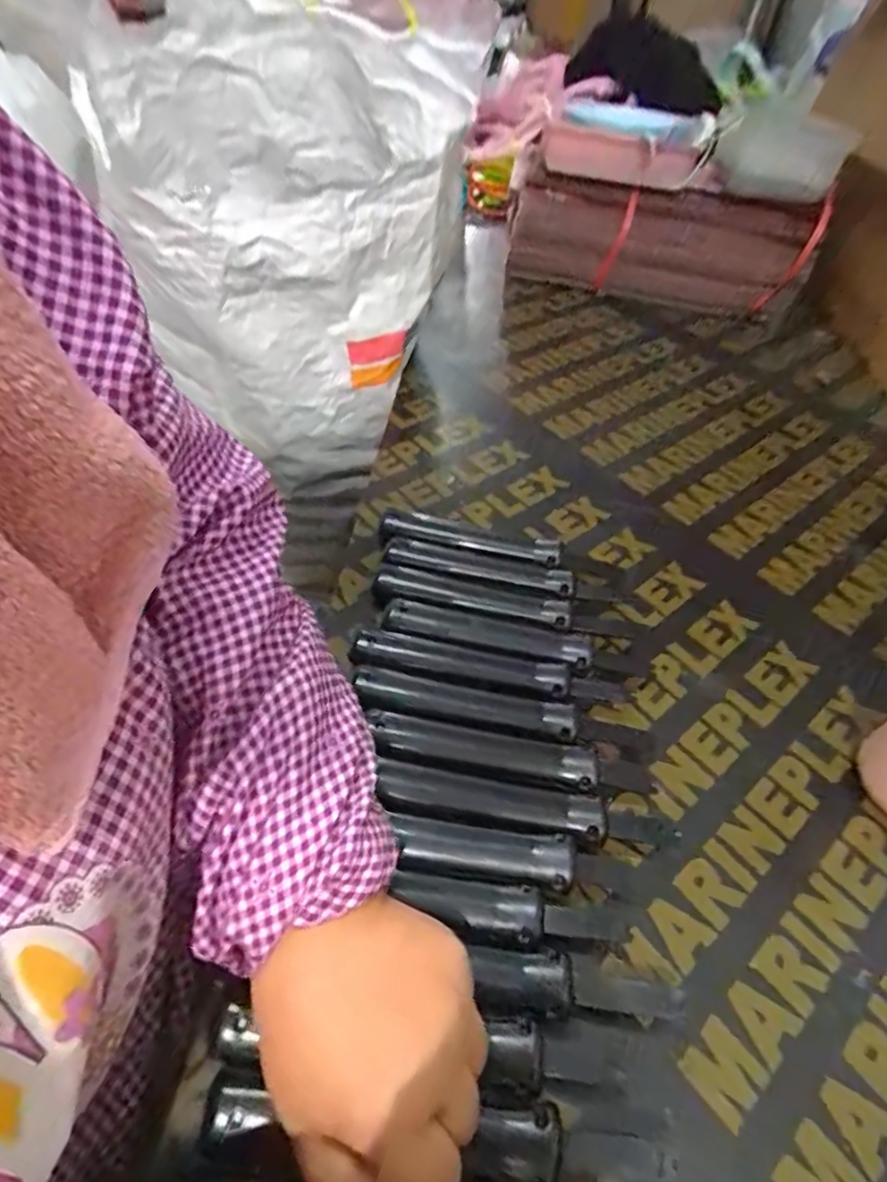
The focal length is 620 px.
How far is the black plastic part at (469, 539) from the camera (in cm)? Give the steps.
Opposite edges: (379, 524), (562, 553)
Physical size ≈ 15.5 cm
Size in the image = √((562 − 379)² + (553 − 524)²) = 185 px
Depth = focal length × physical size / size in the image = 620 × 15.5 / 185 = 51.9 cm
